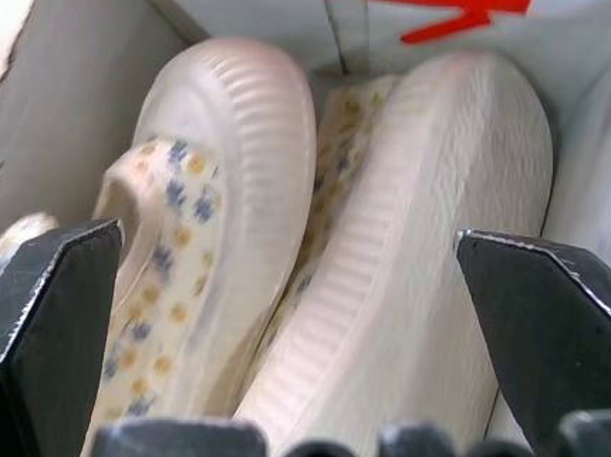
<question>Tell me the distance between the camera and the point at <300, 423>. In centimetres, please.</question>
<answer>~13.9 cm</answer>
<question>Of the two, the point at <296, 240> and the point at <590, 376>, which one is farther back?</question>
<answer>the point at <296, 240></answer>
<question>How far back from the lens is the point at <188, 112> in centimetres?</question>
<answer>~14.9 cm</answer>
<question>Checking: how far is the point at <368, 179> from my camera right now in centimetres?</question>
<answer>~15.7 cm</answer>
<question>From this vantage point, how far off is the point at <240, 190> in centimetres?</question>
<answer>~15.0 cm</answer>
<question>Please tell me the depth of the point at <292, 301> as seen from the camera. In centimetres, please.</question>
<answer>~16.3 cm</answer>
